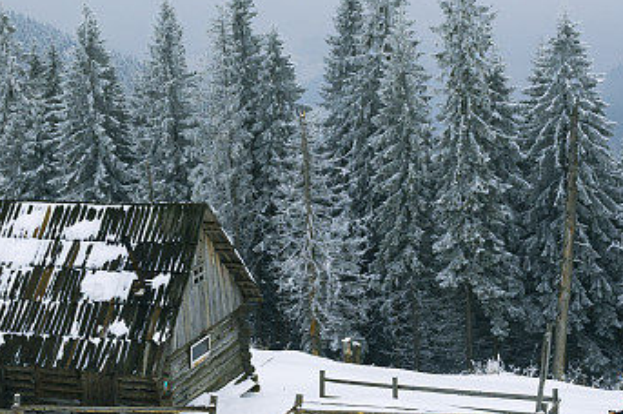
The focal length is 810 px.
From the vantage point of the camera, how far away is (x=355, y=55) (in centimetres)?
5059

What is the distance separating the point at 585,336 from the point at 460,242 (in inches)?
350

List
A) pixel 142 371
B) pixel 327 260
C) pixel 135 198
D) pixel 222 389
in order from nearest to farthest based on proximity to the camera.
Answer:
pixel 142 371 → pixel 222 389 → pixel 327 260 → pixel 135 198

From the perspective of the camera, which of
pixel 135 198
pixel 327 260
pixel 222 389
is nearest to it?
pixel 222 389

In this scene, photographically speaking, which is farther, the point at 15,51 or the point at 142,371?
the point at 15,51

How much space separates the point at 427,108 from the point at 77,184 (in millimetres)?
20817

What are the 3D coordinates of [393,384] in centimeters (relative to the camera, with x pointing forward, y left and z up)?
(2571, -262, -568)

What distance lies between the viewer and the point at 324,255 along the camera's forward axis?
4127 cm

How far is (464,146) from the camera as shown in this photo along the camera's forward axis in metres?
41.2

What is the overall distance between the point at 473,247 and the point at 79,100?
24.6 meters

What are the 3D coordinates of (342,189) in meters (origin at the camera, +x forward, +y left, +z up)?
(47.82, -1.81, 0.99)

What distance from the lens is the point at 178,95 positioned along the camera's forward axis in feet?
161

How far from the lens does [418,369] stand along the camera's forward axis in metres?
44.0

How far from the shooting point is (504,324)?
41.5 metres

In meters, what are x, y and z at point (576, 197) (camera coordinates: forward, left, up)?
(39.52, -12.87, 0.46)

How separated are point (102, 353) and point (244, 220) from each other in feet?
73.6

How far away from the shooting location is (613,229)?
144 ft

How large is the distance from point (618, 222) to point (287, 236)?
18.4 metres

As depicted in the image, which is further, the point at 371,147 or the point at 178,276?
the point at 371,147

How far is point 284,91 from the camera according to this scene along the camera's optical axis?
47.5 metres

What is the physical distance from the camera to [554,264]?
139 feet

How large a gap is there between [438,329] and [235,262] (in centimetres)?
1922
